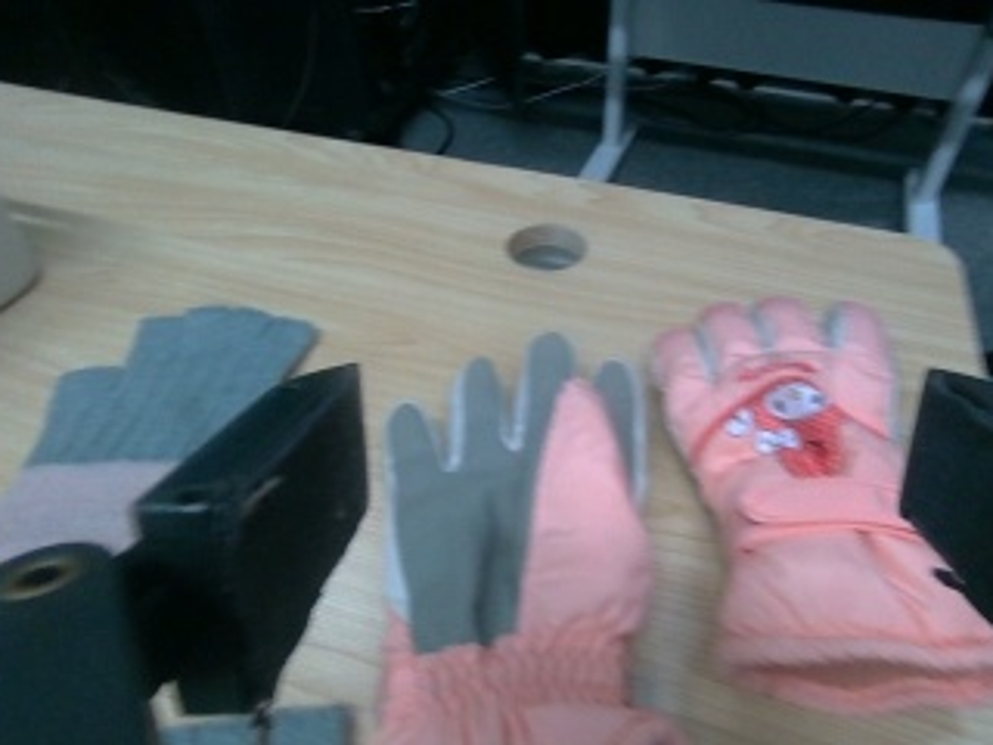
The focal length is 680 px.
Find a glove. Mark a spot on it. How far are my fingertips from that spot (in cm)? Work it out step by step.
Where the fingertips would meet: at (620, 411), depth ≈ 11.2 cm
Glove: at (519, 557), depth ≈ 22.8 cm
Forward = object depth - fingertip depth = 22.8 - 11.2 = 11.6 cm
Right of the fingertips ≈ -2.5 cm
Down from the fingertips ≈ 5.6 cm
Straight-line distance = √(forward² + right² + down²) = √(11.6² + (-2.5)² + 5.6²) = 13.1 cm
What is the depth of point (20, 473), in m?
0.29
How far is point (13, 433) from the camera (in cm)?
31.0
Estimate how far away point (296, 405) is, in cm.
8.2
